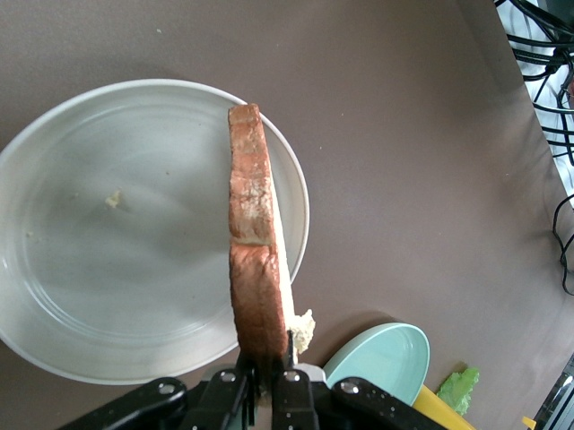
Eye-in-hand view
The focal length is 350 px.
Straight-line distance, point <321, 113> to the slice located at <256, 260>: 19.8 centimetres.
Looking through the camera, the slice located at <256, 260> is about 11.2 centimetres away.
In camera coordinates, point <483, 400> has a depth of 73.2 centimetres.
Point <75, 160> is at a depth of 19.3 centimetres.
